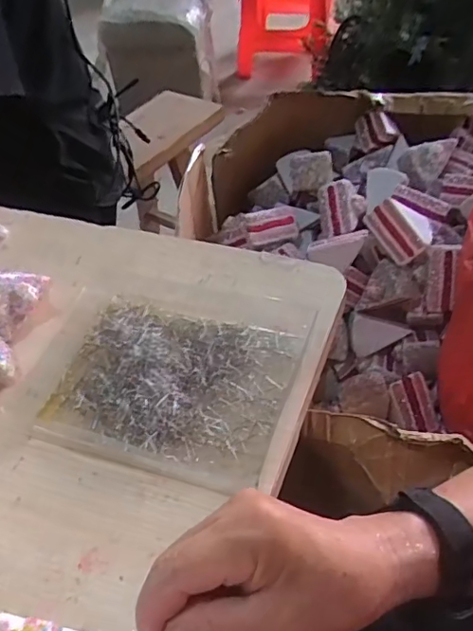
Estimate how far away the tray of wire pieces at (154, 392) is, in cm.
47.6
